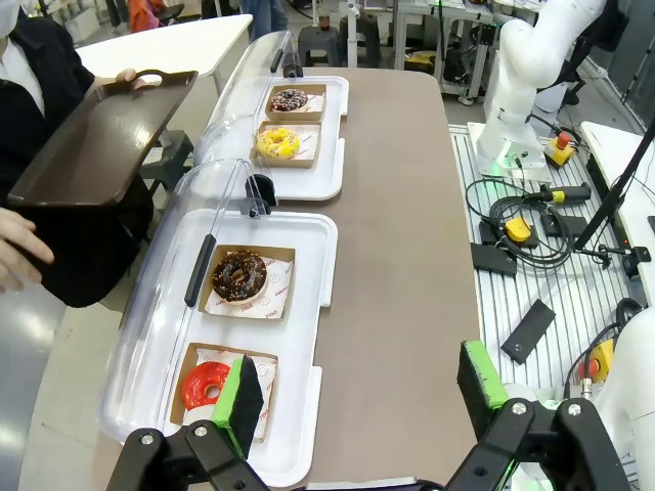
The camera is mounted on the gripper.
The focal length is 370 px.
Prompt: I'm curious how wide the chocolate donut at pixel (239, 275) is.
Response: 93 mm

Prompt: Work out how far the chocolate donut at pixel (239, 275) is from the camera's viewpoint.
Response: 600 mm

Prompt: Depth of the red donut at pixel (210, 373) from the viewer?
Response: 500 mm

